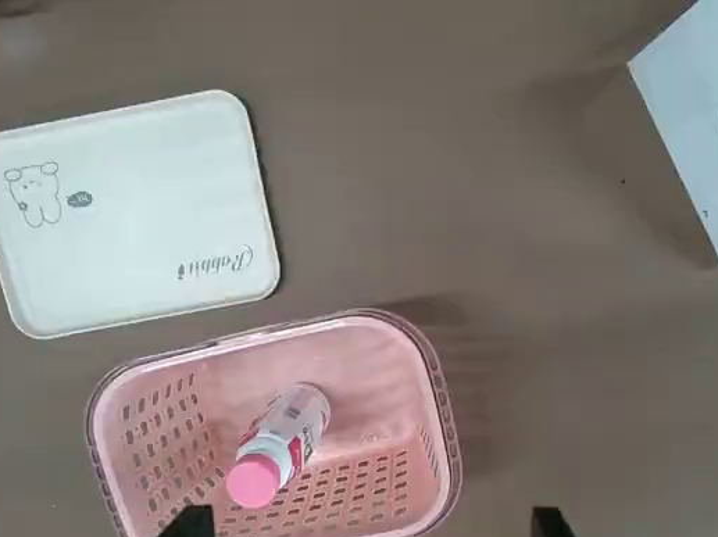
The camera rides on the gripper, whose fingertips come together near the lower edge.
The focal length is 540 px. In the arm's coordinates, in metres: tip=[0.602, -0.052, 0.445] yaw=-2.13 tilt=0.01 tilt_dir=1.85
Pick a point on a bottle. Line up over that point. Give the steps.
Bottle: pixel (274, 450)
Going straight down, the gripper lands at: (407, 331)
Gap right in the picture ≈ -0.105 m
Gap up in the picture ≈ -0.074 m
Picture right, in the arm's axes = (cos(yaw), sin(yaw)) = (cos(-2.13), sin(-2.13)) = (-0.531, -0.848)
Picture up, in the arm's axes = (-sin(yaw), cos(yaw)) = (0.848, -0.531)
Move = gap right × picture right + gap up × picture up = -0.105 × (-0.531, -0.848) + (-0.074) × (0.848, -0.531) = (-0.007, 0.128) m
Target = tip + move = (0.602, -0.052) + (-0.007, 0.128) = (0.595, 0.076) m
Distance to move = √((-0.007)² + 0.128²) = 0.128 m
Lined up before moving (within 0.02 m)? 0.128 ≥ 0.02, so no
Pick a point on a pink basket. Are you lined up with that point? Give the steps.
Pink basket: pixel (170, 416)
Going straight down, the gripper lands at: (407, 331)
Gap right in the picture ≈ -0.239 m
Gap up in the picture ≈ -0.075 m
Picture right, in the arm's axes = (cos(yaw), sin(yaw)) = (cos(-2.13), sin(-2.13)) = (-0.531, -0.848)
Picture up, in the arm's axes = (-sin(yaw), cos(yaw)) = (0.848, -0.531)
Move = gap right × picture right + gap up × picture up = -0.239 × (-0.531, -0.848) + (-0.075) × (0.848, -0.531) = (0.063, 0.242) m
Target = tip + move = (0.602, -0.052) + (0.063, 0.242) = (0.665, 0.190) m
Distance to move = √(0.063² + 0.242²) = 0.250 m
Lined up (within 0.02 m)? 0.250 ≥ 0.02, so no
